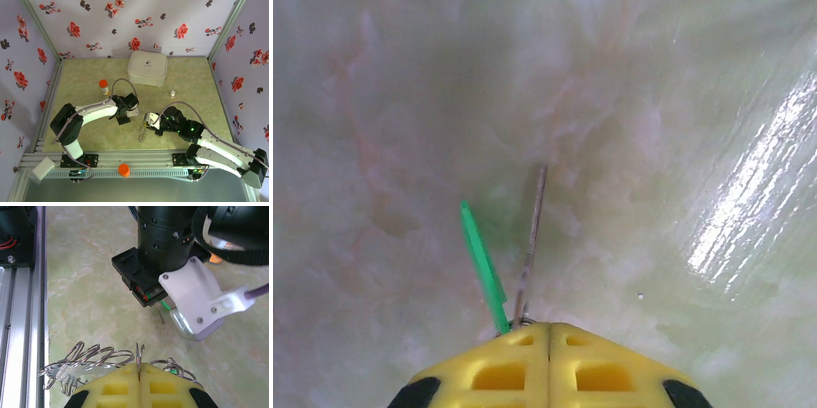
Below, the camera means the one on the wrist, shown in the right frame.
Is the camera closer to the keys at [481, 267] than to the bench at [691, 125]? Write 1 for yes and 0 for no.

0

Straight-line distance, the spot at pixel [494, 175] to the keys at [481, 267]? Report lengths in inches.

The distance is about 1.3 in.

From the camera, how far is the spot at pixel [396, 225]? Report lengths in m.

It's roughly 0.135 m from the lens.

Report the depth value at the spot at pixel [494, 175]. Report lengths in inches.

Close to 4.7 in.

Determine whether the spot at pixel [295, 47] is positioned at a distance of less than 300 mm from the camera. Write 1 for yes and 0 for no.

1

